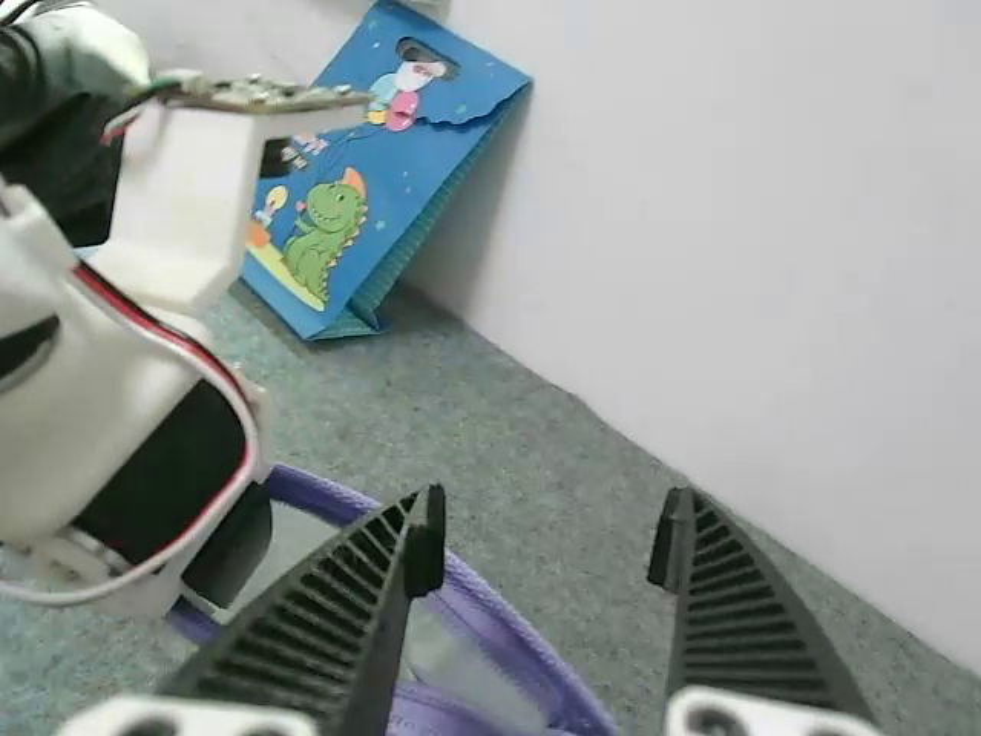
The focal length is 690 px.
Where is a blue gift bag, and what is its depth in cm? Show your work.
Pixel: (376, 170)
Edge pixels: (277, 315), (453, 34)
Apparent size = sqrt((453 - 277)^2 + (315 - 34)^2) = 332 px
Physical size: about 26.0 cm
Distance = focal length * physical size / apparent size = 690 * 26.0 / 332 = 54.0 cm
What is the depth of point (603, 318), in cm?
51.7
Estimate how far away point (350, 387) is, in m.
0.51
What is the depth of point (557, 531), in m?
0.43
